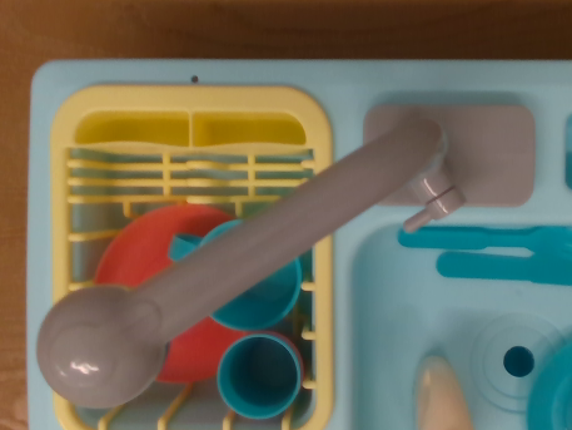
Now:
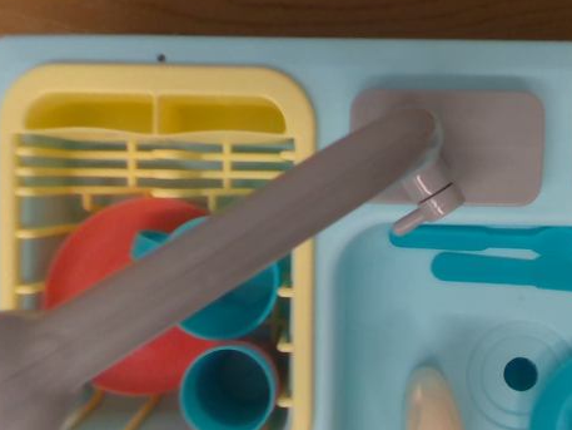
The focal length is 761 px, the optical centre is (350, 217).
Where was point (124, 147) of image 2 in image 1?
[160, 159]
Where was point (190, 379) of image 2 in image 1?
[225, 364]
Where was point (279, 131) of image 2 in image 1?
[300, 142]
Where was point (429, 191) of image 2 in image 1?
[435, 192]
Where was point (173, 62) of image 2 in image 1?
[205, 82]
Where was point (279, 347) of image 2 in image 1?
[303, 336]
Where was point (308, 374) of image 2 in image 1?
[329, 359]
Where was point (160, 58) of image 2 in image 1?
[194, 79]
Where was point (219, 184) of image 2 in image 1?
[245, 192]
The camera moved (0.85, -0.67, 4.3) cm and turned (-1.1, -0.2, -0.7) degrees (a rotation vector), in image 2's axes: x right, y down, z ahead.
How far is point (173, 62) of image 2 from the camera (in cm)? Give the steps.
Match in image 1: (205, 82)
Lens distortion: small
Corrected for the turn = (205, 82) rotated by (1.1, 0.2, 0.7) degrees = (209, 65)
Disparity in x = 209 - 173 = 36 px
Pixels from centre = 209 - 350 = -141 px
Depth = (focal length * move right - pixels from centre * move ahead) / disparity = (761 * 0.85 - (-141) * 4.3) / 36 = (646.85 - (-606.3)) / 36 = 1253.15 / 36 = 34.8 cm
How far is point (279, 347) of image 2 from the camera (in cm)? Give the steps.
Match in image 1: (303, 336)
Lens distortion: small
Corrected for the turn = (303, 336) rotated by (1.1, 0.2, 0.7) degrees = (304, 320)
Disparity in y = 320 - 347 = -27 px
Pixels from centre = 320 - 217 = 103 px
Depth = (focal length * move down - pixels from centre * move ahead) / disparity = (761 * (-0.67) - 103 * 4.3) / (-27) = (-509.87 - 442.9) / (-27) = -952.77 / (-27) = 35.3 cm
